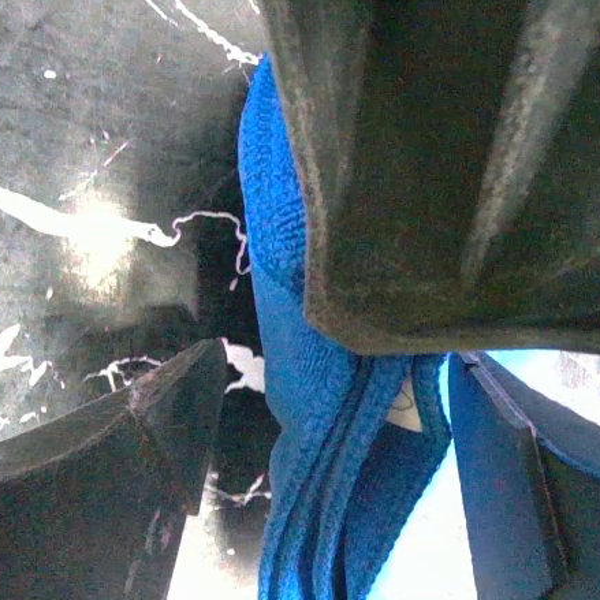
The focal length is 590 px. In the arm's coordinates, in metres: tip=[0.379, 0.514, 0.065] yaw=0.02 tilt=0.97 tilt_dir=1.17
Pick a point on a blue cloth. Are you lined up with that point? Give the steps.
Blue cloth: at (324, 483)
Where the gripper would land if lowered straight down: (270, 332)
Error right in the image ~ -0.017 m, ignoring height (the point only appears right of the landing spot because of the viewpoint)
Error up in the image ~ -0.023 m
Image right, in the arm's axes = (cos(yaw), sin(yaw)) = (cos(0.02), sin(0.02)) = (1.000, 0.020)
Image up, in the arm's axes = (-sin(yaw), cos(yaw)) = (-0.020, 1.000)
Move = error right * image right + error up * image up = -0.017 * (1.000, 0.020) + (-0.023) * (-0.020, 1.000) = (-0.017, -0.023) m
New position = tip + move = (0.379, 0.514) + (-0.017, -0.023) = (0.362, 0.491) m
Distance to move = sqrt((-0.017)**2 + (-0.023)**2) = 0.029 m
Lined up (within 0.02 m)? 0.029 >= 0.02, so no
